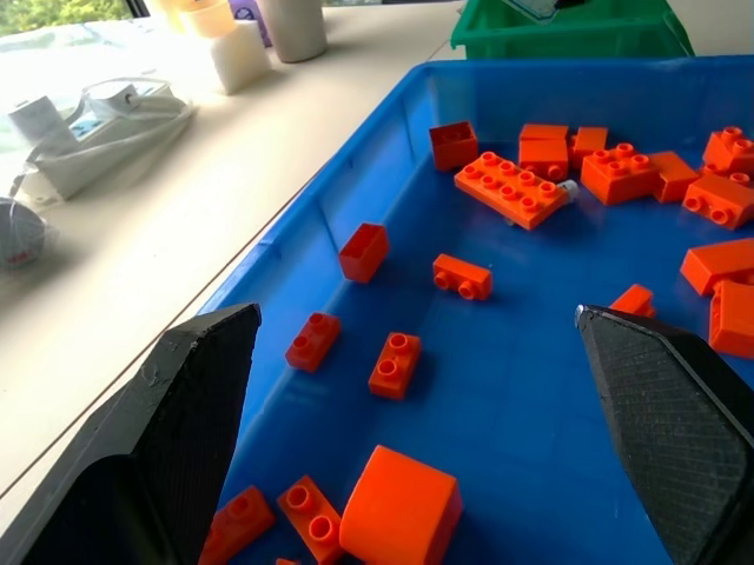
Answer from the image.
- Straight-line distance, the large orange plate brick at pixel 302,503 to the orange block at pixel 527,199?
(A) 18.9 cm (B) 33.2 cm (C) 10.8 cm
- A
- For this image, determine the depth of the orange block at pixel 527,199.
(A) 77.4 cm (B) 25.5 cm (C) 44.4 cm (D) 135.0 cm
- B
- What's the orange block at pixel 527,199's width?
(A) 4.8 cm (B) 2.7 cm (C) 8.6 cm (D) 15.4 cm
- B
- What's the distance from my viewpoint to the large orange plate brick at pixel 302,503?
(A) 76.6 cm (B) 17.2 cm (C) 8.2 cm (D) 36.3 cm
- B
